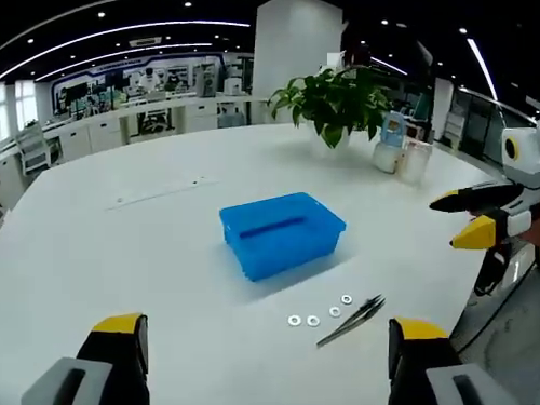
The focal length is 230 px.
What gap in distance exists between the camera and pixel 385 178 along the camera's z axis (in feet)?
2.12

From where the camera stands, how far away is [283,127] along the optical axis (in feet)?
3.65

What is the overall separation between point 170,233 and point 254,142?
58.4 cm

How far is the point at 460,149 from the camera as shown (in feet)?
12.62

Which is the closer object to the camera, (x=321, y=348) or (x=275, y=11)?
(x=321, y=348)

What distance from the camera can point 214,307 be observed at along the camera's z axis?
0.851ft

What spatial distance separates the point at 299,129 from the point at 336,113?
0.51 m

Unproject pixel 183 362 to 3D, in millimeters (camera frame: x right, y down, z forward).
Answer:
(-95, 173, 189)

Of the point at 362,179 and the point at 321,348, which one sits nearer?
the point at 321,348

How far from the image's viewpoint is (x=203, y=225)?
15.95 inches

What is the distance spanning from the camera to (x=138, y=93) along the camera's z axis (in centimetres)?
384.1

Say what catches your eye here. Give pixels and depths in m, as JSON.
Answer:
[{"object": "washers", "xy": [313, 320], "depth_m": 0.251}]

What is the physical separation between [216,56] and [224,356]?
5.71 meters

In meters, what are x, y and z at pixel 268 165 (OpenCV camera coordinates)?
(-0.005, -0.108, 0.662)

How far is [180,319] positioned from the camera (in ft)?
0.78

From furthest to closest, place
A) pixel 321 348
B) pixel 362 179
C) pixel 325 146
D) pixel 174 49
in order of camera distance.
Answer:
pixel 174 49 > pixel 325 146 > pixel 362 179 > pixel 321 348

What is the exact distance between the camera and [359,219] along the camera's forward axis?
0.45 m

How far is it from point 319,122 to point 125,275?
0.64 meters
